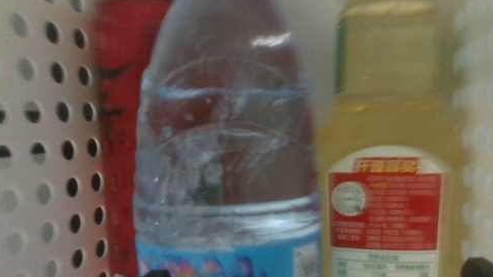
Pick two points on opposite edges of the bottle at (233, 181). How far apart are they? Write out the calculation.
Real span ≈ 7.2 cm
Opposite edges: (136, 183), (316, 180)
Span in the image = sqrt((316 - 136)^2 + (183 - 180)^2) = 180 px
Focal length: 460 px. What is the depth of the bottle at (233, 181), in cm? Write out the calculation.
Distance from the camera = focal length * real span / span in the image = 460 * 7.2 / 180 = 18.4 cm
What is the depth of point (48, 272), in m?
0.180
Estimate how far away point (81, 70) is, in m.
0.203
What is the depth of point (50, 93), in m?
0.183
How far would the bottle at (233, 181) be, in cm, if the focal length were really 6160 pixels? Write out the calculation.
Distance from the camera = focal length * real span / span in the image = 6160 * 7.2 / 180 = 246.4 cm
